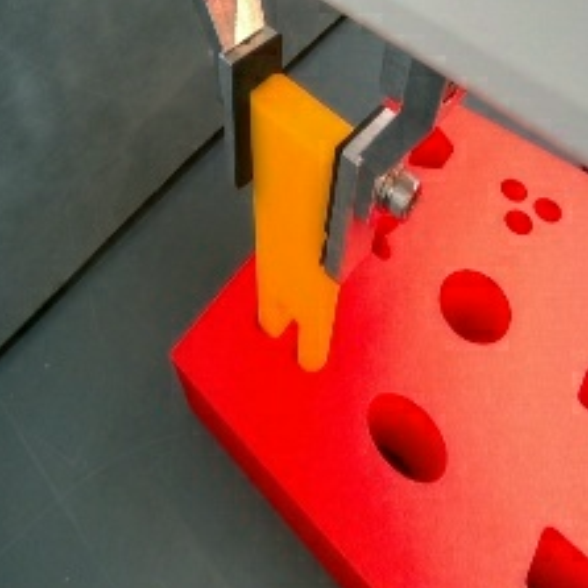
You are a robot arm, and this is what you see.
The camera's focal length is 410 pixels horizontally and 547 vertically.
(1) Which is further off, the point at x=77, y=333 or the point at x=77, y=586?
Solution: the point at x=77, y=333
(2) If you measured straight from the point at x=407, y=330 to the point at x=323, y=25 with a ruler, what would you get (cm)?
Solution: 30.0 centimeters
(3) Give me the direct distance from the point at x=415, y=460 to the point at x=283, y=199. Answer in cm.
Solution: 13.4 centimeters
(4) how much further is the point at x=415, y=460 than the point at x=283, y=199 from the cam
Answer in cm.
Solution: 7.0 centimeters
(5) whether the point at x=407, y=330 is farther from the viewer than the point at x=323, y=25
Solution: no
